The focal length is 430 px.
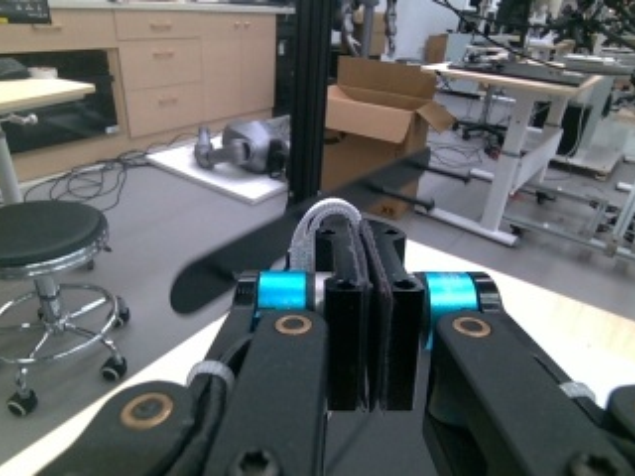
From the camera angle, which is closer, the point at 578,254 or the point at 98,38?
the point at 578,254

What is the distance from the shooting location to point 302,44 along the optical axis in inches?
48.89

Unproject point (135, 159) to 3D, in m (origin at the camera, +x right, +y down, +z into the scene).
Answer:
(-1.083, -0.467, 2.551)

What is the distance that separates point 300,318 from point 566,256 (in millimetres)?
2097

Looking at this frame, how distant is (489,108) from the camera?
3579 millimetres

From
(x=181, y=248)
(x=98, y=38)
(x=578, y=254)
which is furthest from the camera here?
(x=98, y=38)

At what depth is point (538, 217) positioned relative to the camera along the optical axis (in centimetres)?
217.5

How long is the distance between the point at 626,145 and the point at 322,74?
3129 mm

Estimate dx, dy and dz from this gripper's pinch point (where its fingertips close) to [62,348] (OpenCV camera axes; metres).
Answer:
(-0.706, 0.294, 1.051)

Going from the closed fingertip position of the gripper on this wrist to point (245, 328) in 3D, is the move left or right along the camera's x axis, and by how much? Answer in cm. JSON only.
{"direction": "left", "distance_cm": 2.2}

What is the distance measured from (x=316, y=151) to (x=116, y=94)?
1654 mm

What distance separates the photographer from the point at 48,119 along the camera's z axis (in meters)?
2.197

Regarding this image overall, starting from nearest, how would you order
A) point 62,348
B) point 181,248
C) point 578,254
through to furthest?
point 62,348
point 181,248
point 578,254

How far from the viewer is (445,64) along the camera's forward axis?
1.871 m

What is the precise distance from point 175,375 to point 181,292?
0.252 metres

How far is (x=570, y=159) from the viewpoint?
2906 mm

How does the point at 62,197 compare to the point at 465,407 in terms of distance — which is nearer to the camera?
the point at 465,407

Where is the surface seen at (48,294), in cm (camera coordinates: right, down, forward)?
(-70.1, 14.7, 110.9)

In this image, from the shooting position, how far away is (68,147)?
2.311 metres

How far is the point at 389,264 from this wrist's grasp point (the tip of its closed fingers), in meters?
0.024

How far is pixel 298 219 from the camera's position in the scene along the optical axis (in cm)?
21.1

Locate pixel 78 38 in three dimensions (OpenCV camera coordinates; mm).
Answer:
(-1223, -1020, 2175)

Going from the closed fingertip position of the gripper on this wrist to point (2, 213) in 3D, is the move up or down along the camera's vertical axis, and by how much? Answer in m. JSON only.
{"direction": "up", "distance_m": 0.067}

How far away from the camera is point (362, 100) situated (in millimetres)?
2110

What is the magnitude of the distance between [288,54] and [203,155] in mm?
1494

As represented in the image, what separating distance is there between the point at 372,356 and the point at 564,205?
2617mm

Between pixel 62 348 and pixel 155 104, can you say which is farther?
pixel 155 104
